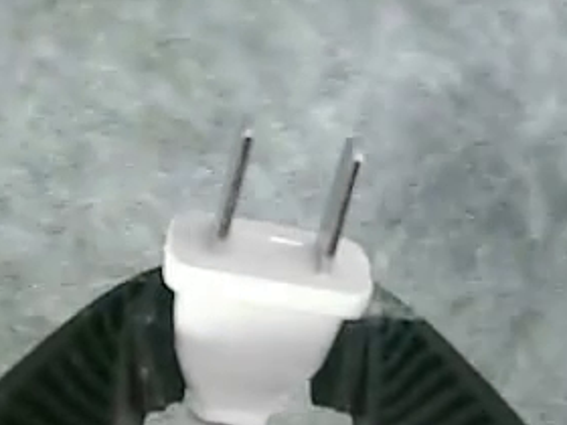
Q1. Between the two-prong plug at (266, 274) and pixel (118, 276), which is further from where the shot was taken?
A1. Pixel (118, 276).

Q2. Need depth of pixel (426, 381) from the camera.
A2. Approximately 106 millimeters.

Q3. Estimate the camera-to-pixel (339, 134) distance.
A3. Approximately 184 millimeters.

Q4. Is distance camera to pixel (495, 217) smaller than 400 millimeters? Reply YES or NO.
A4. YES.

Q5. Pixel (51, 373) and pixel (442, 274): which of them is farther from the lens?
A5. Pixel (442, 274).

